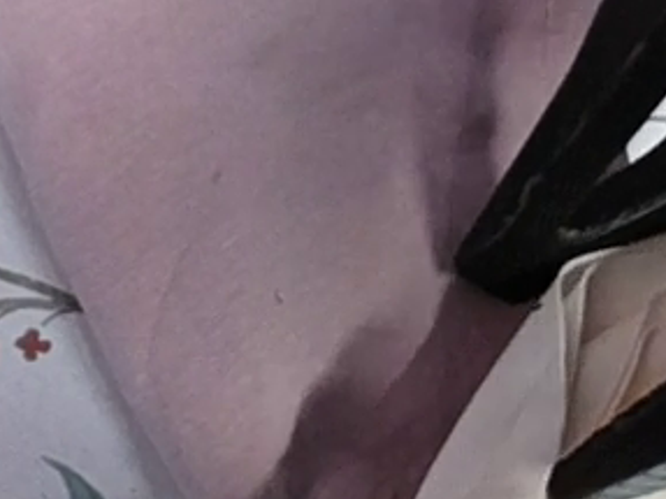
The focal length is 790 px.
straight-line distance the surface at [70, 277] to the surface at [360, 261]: 0.037 m
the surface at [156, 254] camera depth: 0.093 m
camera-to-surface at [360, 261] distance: 0.103 m
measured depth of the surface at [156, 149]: 0.092 m
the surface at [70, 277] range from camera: 0.093 m
